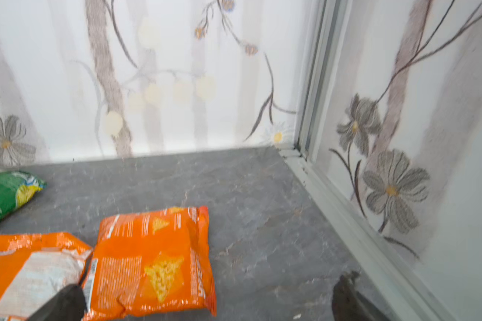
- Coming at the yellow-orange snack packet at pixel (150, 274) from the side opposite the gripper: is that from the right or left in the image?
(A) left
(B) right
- A
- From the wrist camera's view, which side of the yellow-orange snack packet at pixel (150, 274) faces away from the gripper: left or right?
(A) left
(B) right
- A
